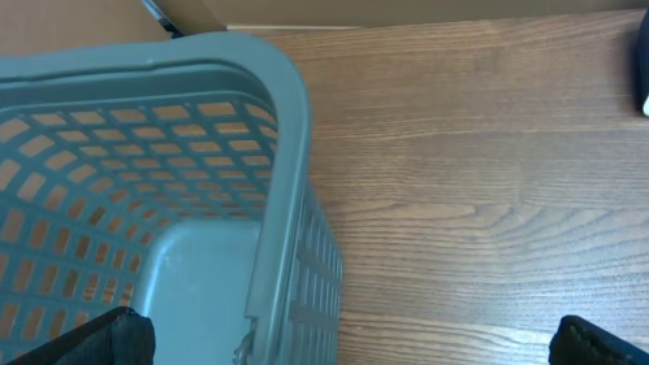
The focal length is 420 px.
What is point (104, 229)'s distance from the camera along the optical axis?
43.7cm

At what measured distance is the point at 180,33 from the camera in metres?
0.773

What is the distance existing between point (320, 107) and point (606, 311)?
15.26 inches

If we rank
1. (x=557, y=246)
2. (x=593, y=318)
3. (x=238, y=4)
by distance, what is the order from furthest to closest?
(x=238, y=4) → (x=557, y=246) → (x=593, y=318)

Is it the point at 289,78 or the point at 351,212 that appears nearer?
the point at 289,78

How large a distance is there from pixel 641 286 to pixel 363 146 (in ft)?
1.041

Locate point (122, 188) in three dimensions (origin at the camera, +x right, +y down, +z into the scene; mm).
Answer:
(-196, 6, 422)

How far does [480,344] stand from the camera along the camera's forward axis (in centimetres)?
39.5

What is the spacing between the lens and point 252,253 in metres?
0.476

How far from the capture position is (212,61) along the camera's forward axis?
245 mm

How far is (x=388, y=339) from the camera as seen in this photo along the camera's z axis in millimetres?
420

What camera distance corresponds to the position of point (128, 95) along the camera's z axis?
0.283 metres

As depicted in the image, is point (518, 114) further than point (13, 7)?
No

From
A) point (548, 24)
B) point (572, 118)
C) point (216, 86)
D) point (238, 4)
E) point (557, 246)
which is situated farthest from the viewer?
point (238, 4)

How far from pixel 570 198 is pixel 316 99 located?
323 mm

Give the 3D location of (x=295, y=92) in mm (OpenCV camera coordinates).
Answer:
(-14, -45, 215)

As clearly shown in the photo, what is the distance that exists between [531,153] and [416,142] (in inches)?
4.99

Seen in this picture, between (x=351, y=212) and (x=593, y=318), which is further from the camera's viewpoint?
(x=351, y=212)

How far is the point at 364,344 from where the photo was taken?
0.425 meters

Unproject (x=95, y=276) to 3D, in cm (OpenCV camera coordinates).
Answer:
(-22.7, 9.3, 42.9)

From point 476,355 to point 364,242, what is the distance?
159 millimetres

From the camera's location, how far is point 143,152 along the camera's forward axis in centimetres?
35.6

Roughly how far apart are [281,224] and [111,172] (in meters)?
0.274
